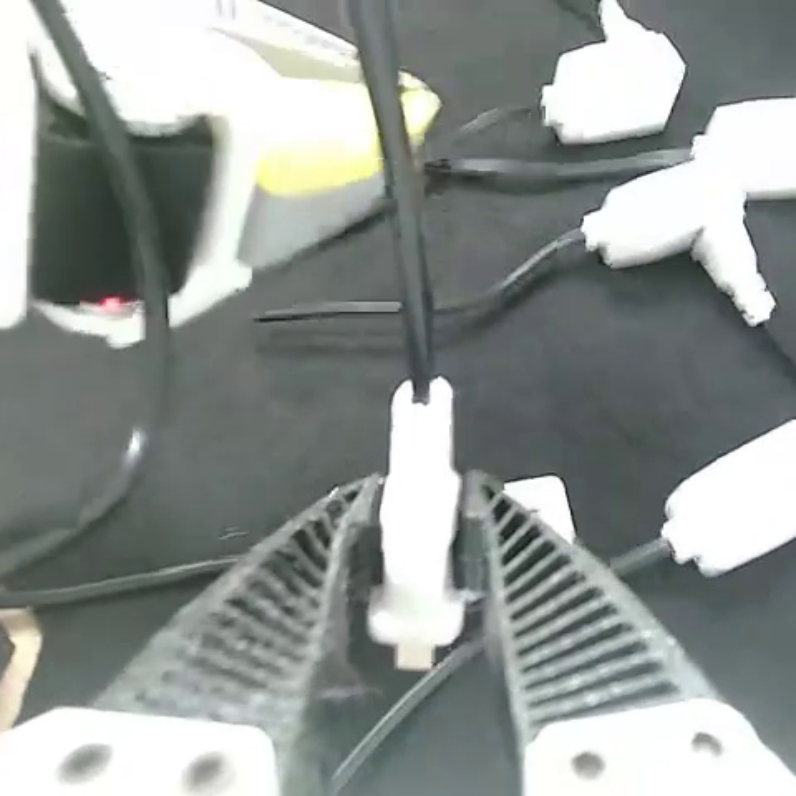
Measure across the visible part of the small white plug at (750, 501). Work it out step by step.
True span ≈ 3.1 cm
Opposite edges: (725, 455), (776, 548)
Apparent span = sqrt((776 - 725)^2 + (548 - 455)^2) = 106 px
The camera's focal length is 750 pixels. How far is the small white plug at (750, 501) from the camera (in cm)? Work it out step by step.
Depth = focal length * true span / apparent span = 750 * 3.1 / 106 = 21.9 cm
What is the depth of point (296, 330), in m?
0.27
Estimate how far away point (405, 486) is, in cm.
11.5
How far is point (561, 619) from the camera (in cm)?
9.0
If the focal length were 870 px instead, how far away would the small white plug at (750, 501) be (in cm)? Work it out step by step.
Depth = focal length * true span / apparent span = 870 * 3.1 / 106 = 25.4 cm
